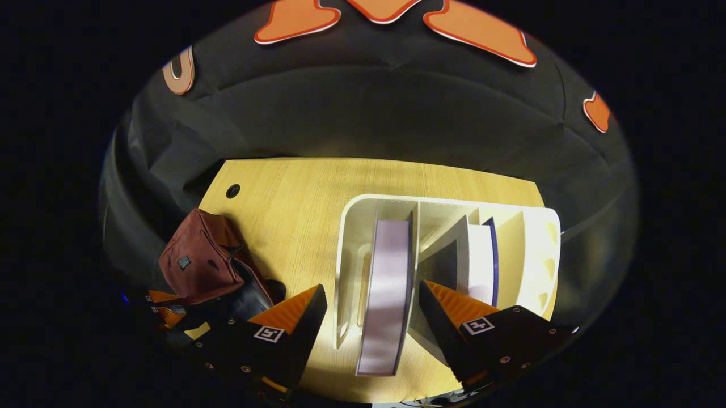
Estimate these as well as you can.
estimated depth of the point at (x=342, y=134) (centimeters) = 32.8
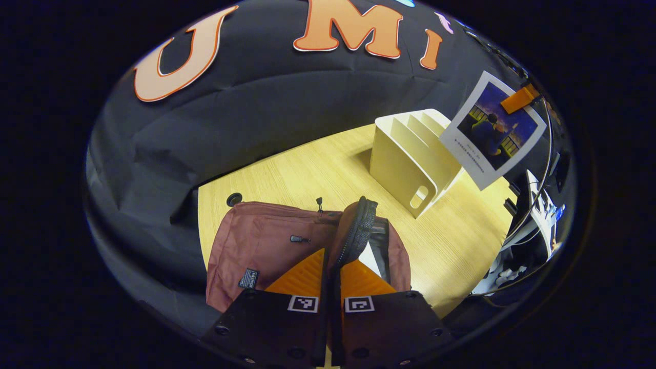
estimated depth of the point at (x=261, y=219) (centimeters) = 28.8
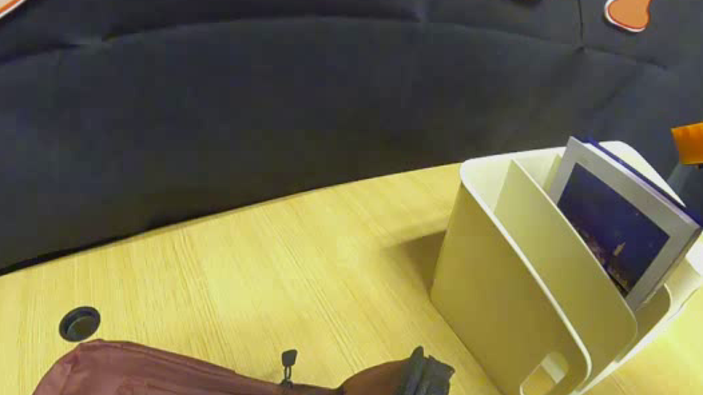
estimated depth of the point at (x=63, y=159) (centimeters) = 39.1
